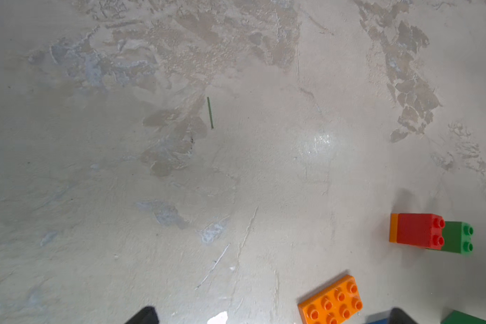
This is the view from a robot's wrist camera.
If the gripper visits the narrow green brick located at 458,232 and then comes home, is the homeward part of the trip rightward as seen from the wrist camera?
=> No
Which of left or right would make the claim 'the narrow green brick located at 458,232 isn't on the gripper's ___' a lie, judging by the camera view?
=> Right
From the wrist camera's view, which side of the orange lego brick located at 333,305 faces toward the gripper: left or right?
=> Left
